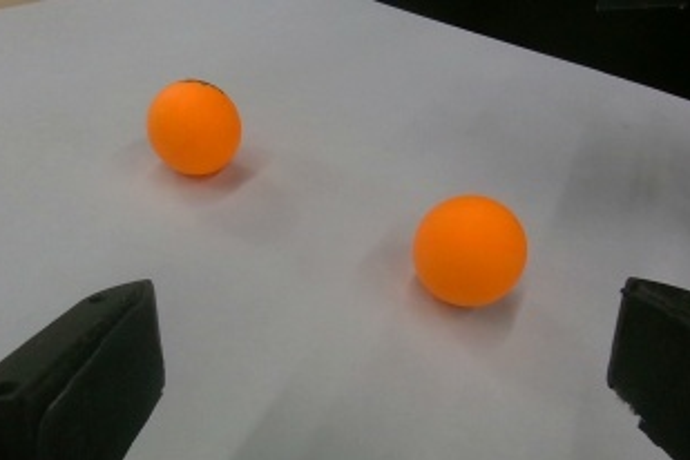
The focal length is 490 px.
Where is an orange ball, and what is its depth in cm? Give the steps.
Position in the image: (472, 235)
Edge pixels: (470, 195), (470, 307)
Apparent size = 307 - 195 = 112 px
True size: about 3.9 cm
Depth = focal length * true size / apparent size = 490 * 3.9 / 112 = 17.1 cm
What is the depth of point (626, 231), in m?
0.235
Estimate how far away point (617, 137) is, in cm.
30.6
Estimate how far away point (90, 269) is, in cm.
17.6
